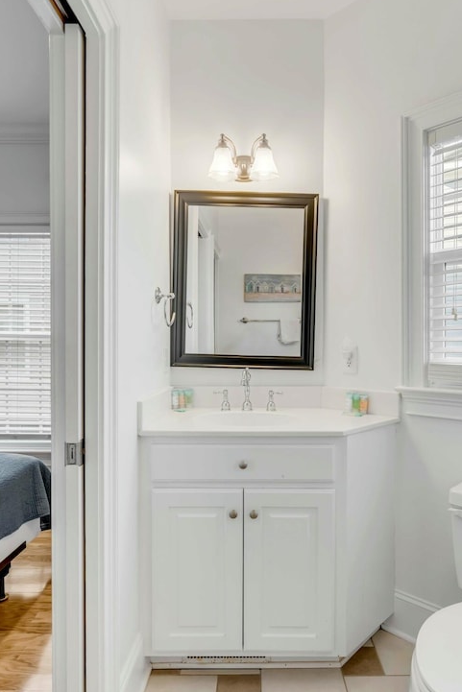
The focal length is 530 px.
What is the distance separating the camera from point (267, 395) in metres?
2.40

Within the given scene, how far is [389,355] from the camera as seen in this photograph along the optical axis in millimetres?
2169

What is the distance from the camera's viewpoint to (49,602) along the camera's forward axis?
2542mm

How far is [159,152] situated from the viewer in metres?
2.23

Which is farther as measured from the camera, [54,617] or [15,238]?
[15,238]

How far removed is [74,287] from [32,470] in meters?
1.65

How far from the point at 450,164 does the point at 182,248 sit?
3.84 feet

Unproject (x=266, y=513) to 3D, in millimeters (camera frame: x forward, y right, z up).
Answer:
(1879, 127, -592)

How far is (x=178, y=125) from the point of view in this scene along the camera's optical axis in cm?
244

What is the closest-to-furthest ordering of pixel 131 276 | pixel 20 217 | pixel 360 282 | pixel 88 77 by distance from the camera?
pixel 88 77 → pixel 131 276 → pixel 360 282 → pixel 20 217

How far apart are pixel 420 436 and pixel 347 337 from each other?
52cm

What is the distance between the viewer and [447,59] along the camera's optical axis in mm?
1955

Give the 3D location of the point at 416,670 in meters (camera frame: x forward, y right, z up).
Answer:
(1.29, 0.45, -0.79)

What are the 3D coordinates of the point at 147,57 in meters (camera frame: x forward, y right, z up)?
(1.98, -0.31, 1.07)

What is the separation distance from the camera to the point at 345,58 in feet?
7.56

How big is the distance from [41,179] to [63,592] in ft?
9.48

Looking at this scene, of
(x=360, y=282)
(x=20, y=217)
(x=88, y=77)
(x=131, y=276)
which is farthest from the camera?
(x=20, y=217)

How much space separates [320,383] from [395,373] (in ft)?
1.25

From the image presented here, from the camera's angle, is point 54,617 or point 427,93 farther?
point 427,93

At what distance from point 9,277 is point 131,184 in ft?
7.59

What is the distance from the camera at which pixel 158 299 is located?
2.14m

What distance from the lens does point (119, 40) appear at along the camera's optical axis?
1.54 meters
